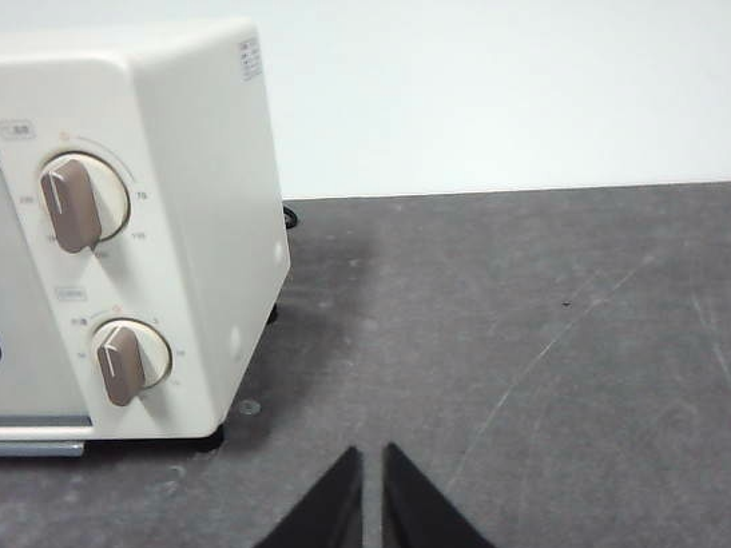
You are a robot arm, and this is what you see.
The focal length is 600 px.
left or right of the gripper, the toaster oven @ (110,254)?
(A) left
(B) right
(A)
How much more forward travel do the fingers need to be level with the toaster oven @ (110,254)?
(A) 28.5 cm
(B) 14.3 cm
(B)
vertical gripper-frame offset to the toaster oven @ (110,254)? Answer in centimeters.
up: 0.5 cm
